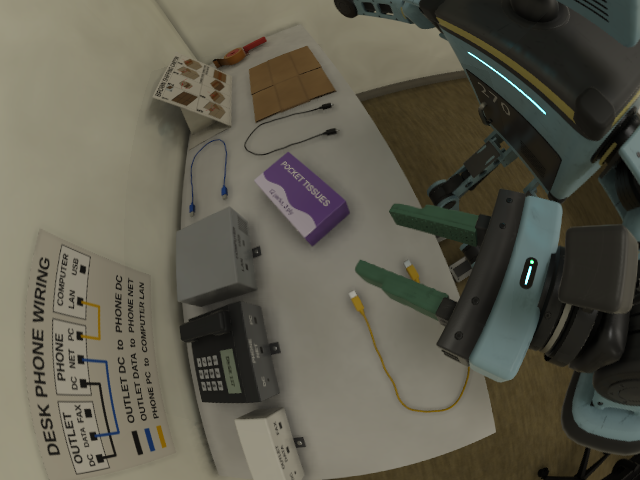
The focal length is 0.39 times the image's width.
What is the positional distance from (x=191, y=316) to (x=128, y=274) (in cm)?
19.1

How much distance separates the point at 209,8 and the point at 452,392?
1787 millimetres

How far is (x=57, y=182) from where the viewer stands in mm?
283

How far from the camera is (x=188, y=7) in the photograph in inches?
30.30

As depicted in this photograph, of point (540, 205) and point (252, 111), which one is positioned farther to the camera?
point (252, 111)

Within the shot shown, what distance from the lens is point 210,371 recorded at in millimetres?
417

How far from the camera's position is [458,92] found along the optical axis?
1512 millimetres

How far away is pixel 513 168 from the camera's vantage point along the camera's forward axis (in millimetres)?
1196

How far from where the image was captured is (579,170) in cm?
23.0

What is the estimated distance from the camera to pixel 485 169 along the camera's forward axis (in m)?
0.68

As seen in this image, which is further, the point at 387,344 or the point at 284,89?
the point at 284,89

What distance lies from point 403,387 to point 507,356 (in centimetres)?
37.0

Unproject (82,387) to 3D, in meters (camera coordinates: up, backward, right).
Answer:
(-0.245, -0.224, -0.394)

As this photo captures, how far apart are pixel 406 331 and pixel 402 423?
18.2 centimetres

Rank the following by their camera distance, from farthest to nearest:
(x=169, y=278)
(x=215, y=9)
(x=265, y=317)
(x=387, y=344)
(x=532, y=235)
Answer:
(x=215, y=9)
(x=169, y=278)
(x=265, y=317)
(x=387, y=344)
(x=532, y=235)

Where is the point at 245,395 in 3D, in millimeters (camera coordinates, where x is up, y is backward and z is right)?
(-275, -369, -132)

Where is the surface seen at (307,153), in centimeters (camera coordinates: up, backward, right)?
(22.8, -63.1, -3.3)

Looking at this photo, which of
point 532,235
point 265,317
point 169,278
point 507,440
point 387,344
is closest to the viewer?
point 532,235

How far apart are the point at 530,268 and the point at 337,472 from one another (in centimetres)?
51.3

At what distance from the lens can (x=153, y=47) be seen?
2.163 feet

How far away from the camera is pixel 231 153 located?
0.72 m

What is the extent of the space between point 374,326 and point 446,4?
573 millimetres

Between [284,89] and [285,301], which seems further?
[284,89]
